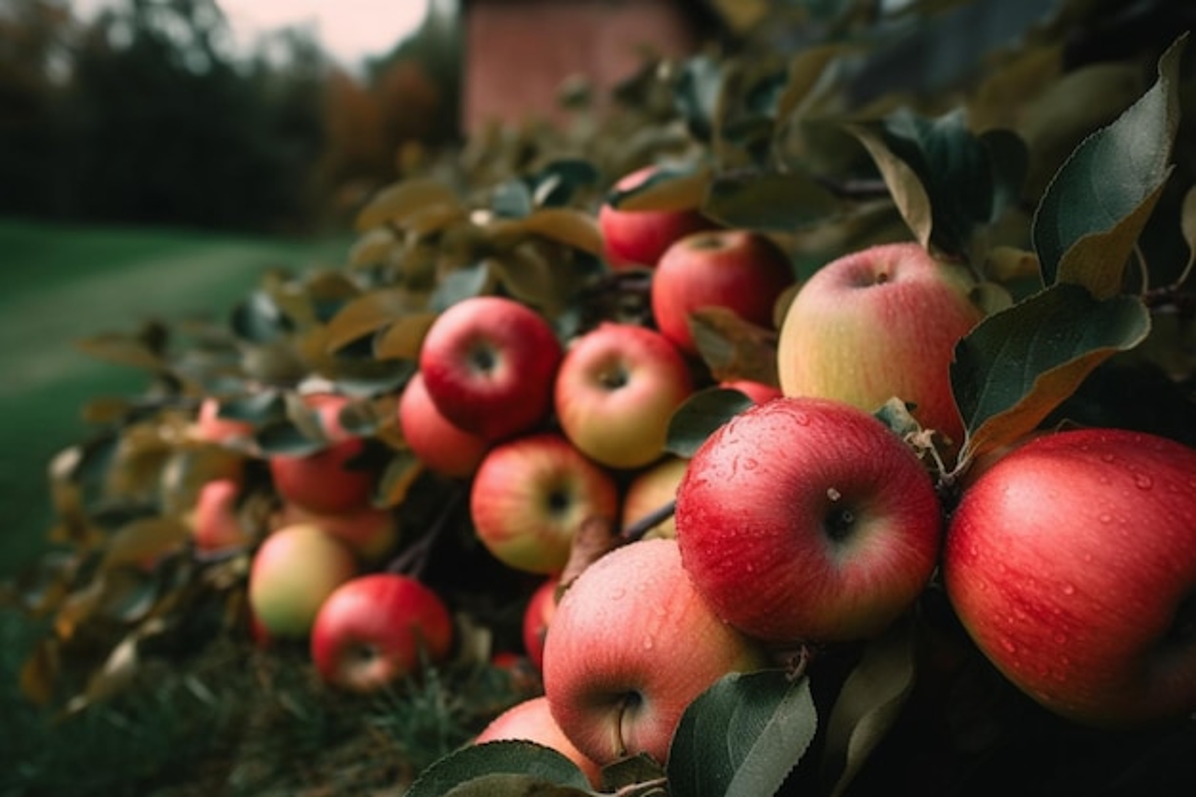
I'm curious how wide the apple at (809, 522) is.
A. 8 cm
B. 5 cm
A. 8 cm
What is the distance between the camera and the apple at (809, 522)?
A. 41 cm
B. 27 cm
A. 41 cm
